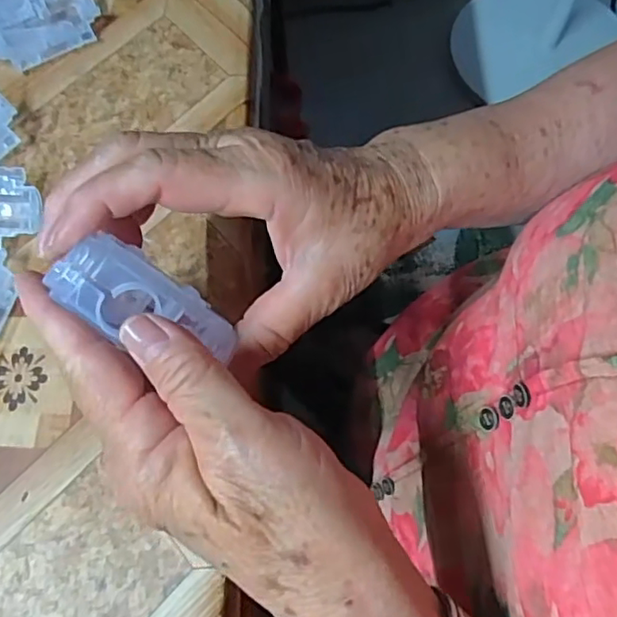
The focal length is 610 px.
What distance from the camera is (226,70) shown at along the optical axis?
0.362 meters

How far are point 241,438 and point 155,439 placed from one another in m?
0.031

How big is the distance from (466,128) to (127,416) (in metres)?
0.201

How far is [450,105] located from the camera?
1681 mm

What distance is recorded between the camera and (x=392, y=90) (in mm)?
1627

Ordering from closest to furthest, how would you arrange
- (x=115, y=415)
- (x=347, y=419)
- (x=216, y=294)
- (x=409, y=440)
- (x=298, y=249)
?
(x=115, y=415)
(x=298, y=249)
(x=216, y=294)
(x=409, y=440)
(x=347, y=419)

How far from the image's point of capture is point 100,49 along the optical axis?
373mm

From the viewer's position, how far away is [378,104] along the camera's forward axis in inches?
64.65

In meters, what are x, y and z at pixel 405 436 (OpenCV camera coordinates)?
(0.061, 0.079, 0.382)

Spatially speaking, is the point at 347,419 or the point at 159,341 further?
the point at 347,419

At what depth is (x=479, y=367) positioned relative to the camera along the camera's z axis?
316mm

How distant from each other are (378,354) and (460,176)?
0.207 metres

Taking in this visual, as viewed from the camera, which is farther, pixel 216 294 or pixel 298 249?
pixel 216 294

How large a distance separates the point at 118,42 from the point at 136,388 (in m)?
0.265

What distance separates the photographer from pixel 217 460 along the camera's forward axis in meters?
0.180

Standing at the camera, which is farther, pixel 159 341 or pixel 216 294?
pixel 216 294

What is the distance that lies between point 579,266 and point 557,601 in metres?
0.129

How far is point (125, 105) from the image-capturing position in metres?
0.355

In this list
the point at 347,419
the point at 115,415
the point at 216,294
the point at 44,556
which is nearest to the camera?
the point at 115,415

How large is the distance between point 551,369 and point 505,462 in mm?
51

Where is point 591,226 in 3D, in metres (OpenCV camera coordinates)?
(0.123, -0.036, 0.263)

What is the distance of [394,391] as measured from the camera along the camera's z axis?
1.468ft

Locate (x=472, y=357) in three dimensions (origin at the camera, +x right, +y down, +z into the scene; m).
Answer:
(0.087, 0.025, 0.323)
